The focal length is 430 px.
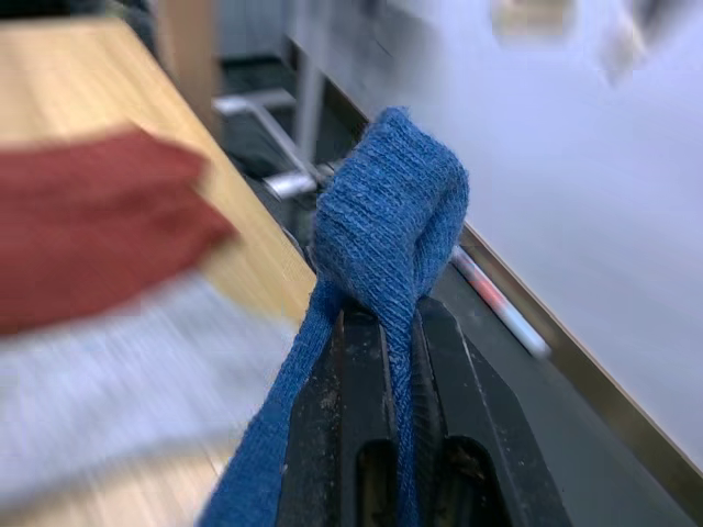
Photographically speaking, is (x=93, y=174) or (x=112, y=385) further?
(x=93, y=174)

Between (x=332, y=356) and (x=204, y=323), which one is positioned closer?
(x=332, y=356)

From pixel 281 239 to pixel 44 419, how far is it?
16.7cm

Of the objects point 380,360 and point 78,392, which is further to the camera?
point 78,392

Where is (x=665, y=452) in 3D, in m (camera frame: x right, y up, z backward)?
(0.655, -0.401, -0.888)

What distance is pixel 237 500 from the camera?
0.077 meters

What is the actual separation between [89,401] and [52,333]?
0.046 metres

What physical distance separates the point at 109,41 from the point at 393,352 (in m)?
0.506

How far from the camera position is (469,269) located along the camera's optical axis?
1162 mm

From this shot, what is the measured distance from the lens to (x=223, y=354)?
232 mm

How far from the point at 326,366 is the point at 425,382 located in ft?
0.055

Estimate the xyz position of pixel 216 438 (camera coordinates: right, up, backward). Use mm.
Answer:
(-65, -85, -205)

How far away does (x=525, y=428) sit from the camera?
0.202ft

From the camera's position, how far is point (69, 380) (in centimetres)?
20.3

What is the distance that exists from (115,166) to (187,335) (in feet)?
0.506

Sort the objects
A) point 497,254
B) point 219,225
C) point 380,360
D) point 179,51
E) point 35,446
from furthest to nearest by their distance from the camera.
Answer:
point 497,254
point 179,51
point 219,225
point 35,446
point 380,360

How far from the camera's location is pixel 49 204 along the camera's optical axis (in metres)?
0.269

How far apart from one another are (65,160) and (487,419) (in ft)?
1.120

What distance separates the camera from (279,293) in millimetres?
270

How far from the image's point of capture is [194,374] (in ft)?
0.722

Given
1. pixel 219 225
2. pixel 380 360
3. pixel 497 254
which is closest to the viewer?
pixel 380 360

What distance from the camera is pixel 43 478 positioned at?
7.14 inches

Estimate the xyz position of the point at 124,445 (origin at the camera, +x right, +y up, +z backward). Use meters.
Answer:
(-0.104, -0.084, -0.194)
